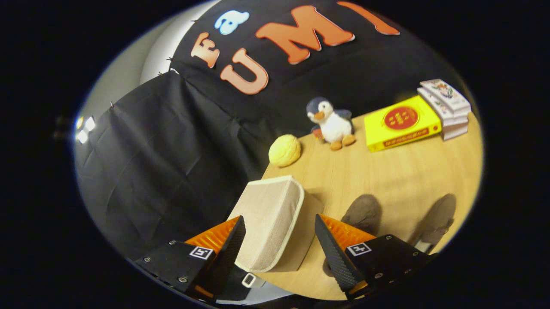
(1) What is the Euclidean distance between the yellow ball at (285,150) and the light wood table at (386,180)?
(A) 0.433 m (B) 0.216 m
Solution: (A) 0.433 m
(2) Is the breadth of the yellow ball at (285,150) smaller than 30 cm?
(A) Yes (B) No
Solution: (A) Yes
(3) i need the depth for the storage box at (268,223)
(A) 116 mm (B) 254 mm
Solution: (B) 254 mm
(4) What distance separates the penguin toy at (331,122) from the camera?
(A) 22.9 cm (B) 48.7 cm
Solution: (B) 48.7 cm
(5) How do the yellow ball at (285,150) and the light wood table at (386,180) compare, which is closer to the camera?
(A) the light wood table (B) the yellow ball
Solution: (A) the light wood table
